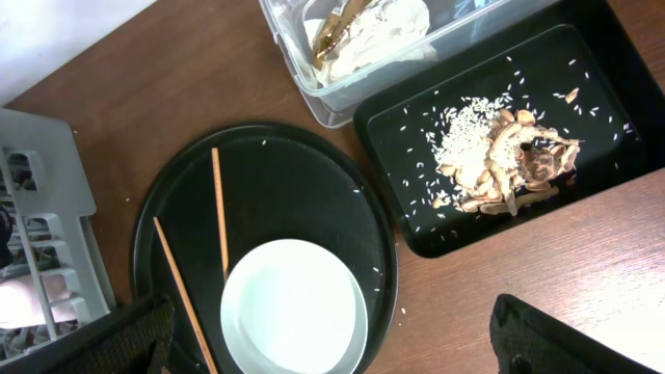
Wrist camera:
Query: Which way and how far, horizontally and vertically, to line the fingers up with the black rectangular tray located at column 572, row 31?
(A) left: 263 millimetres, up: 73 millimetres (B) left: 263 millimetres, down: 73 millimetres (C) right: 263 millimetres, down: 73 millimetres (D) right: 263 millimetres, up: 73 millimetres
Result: (D) right: 263 millimetres, up: 73 millimetres
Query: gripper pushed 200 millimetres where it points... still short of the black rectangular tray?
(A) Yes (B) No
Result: (A) Yes
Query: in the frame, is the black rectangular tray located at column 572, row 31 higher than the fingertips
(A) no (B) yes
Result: (B) yes
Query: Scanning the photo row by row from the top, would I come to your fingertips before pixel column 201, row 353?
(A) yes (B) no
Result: (A) yes
